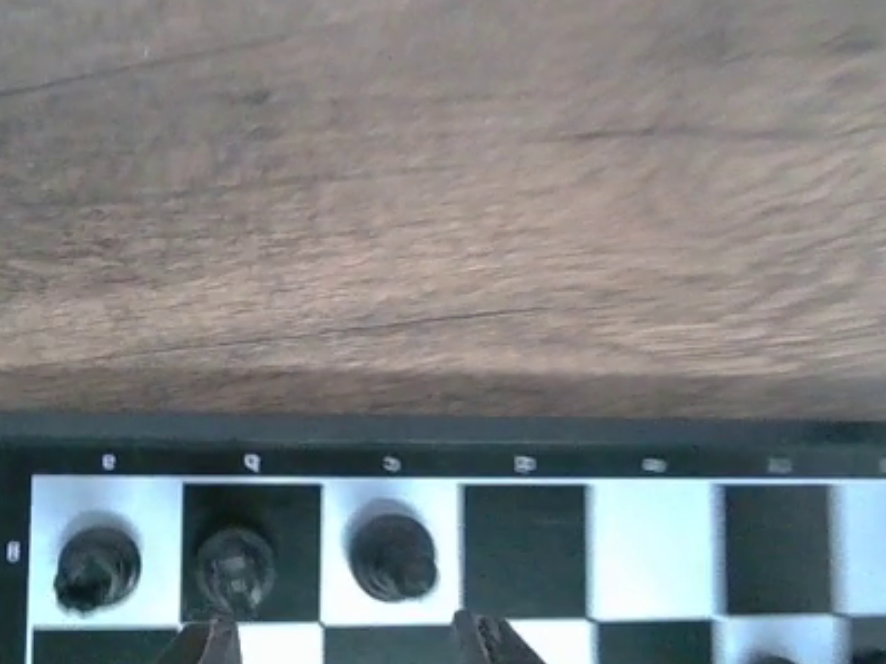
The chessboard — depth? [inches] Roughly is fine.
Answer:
8 inches.
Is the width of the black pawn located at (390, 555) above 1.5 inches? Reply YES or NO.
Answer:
NO.
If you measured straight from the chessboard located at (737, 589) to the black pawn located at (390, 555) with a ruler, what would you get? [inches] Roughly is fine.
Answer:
3 inches.
